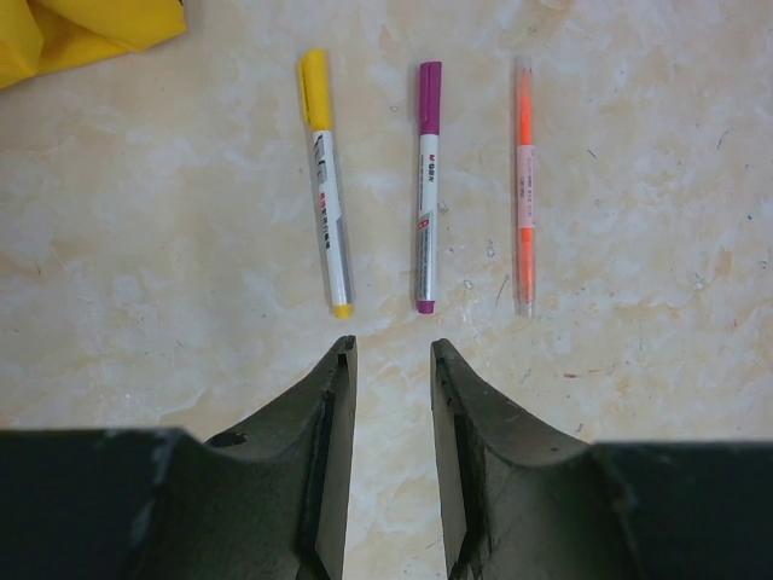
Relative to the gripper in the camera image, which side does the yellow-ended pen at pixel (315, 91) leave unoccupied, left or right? right
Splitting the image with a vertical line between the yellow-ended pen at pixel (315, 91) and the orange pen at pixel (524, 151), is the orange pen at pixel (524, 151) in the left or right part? right
